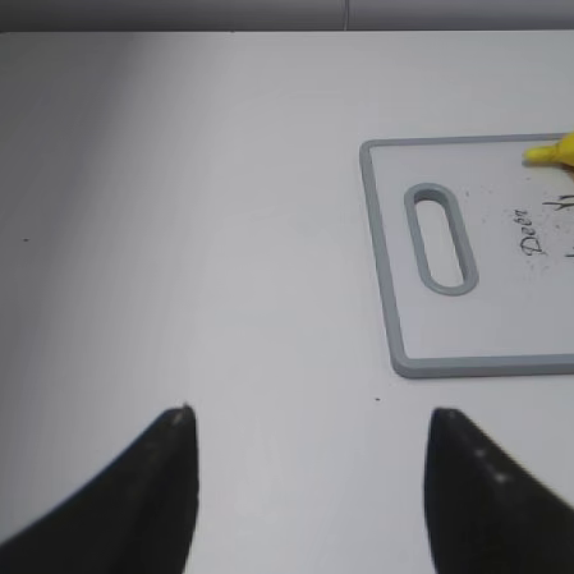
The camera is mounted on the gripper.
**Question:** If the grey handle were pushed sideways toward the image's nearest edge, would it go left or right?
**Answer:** right

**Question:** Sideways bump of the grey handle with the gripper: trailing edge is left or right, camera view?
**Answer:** left

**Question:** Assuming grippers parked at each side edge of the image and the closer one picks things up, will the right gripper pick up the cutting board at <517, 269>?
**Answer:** yes

